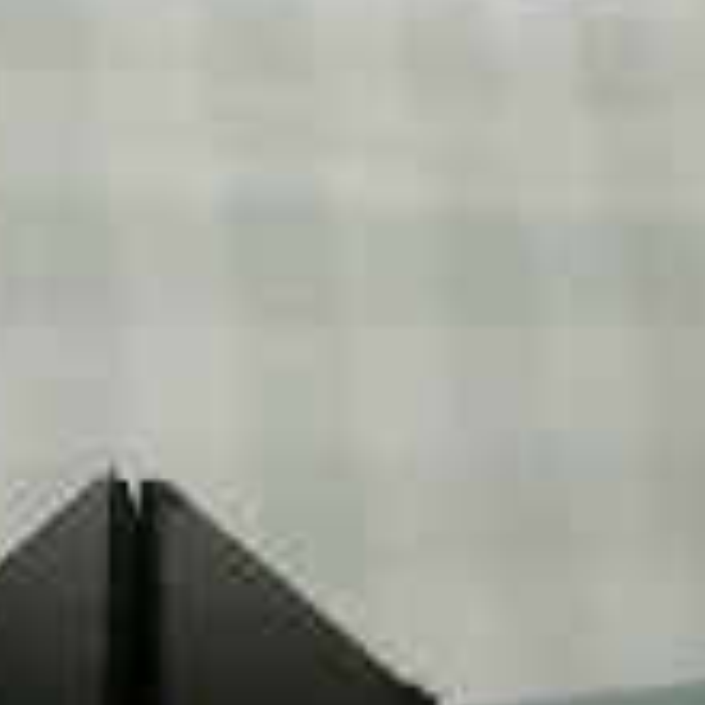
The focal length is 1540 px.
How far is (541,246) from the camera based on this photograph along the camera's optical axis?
0.55 m

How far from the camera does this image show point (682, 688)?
0.53m

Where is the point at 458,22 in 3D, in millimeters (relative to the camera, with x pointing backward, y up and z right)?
(-558, 119, 38)

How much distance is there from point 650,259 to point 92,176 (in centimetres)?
21.4

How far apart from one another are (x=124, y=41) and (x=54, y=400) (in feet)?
0.40

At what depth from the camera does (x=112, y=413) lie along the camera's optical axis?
0.45 metres

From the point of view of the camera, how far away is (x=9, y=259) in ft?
1.46

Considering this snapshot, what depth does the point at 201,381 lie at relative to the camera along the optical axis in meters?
0.47

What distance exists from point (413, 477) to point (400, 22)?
0.535ft

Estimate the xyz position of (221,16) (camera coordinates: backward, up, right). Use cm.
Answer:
(-50.6, 11.2, -4.3)

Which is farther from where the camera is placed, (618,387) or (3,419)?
(618,387)

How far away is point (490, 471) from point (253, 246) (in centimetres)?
10.7

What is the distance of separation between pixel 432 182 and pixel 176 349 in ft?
0.39

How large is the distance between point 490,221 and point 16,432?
0.19m

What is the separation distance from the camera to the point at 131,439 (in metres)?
0.45

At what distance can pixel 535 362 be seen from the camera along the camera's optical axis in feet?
1.75

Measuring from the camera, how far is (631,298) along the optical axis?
562mm

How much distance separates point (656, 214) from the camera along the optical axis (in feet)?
1.90

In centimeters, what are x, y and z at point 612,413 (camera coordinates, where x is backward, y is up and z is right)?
(-54.3, -2.1, 8.8)
